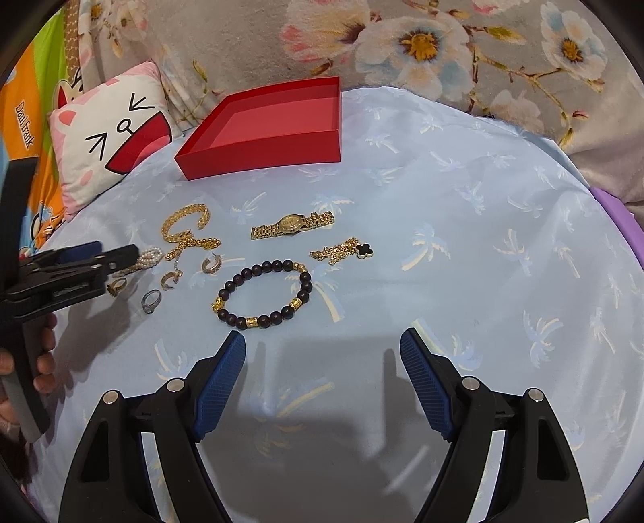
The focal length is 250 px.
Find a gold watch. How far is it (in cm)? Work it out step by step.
Position in the image: (292, 224)
Opposite edges: (251, 230), (334, 218)
Apparent size = √((334 - 251)² + (230 - 218)²) = 84 px
Real size ≈ 7.6 cm
Depth = focal length · real size / apparent size = 250 · 7.6 / 84 = 22.6 cm
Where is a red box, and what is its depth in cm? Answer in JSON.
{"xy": [280, 124], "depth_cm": 37.9}
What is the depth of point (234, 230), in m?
0.227
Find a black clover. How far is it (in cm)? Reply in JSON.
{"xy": [365, 251], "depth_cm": 19.0}
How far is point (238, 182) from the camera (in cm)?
29.5
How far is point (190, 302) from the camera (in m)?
0.173
